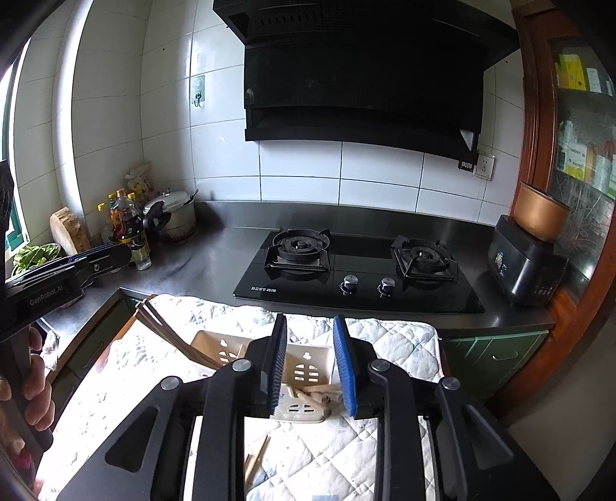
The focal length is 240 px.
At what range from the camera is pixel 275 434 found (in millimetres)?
304

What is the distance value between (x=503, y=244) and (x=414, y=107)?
0.56 metres

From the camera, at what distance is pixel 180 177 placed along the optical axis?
974mm

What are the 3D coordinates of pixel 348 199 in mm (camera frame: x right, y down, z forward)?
(171, -258, 943)

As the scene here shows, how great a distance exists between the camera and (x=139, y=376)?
35.9 cm

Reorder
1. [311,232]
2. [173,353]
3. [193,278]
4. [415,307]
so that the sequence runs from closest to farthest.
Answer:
1. [173,353]
2. [415,307]
3. [193,278]
4. [311,232]

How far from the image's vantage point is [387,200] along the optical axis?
0.92 meters

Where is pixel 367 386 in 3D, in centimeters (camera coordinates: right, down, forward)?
(2.1, 4.2, 7.2)

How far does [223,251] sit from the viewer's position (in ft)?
2.80

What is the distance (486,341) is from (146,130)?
1647 mm

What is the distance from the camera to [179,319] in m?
0.51

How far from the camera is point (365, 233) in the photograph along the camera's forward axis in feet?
3.21

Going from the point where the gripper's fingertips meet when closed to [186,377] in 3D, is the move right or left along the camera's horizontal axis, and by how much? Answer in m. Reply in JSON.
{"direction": "left", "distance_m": 0.238}

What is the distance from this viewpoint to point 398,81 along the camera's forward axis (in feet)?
1.92

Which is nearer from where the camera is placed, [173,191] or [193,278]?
[193,278]

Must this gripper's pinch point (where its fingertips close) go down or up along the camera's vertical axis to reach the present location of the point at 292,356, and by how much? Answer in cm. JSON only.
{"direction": "down", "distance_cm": 9.4}

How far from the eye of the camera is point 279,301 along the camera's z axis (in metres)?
0.62

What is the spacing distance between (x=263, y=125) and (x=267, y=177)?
0.23 meters

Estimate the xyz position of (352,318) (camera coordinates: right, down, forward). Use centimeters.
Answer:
(11.5, 13.9, 57.6)

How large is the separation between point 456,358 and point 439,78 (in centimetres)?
93.8

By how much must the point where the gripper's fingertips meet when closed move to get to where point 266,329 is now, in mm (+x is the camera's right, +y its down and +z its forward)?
(-92, 112, 378)

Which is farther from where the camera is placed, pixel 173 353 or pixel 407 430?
pixel 173 353

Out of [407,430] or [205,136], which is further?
[205,136]

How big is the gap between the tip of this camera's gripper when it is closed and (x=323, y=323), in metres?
0.41

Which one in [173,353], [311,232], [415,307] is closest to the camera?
[173,353]

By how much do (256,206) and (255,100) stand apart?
45.2cm

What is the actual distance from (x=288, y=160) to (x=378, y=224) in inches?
17.92
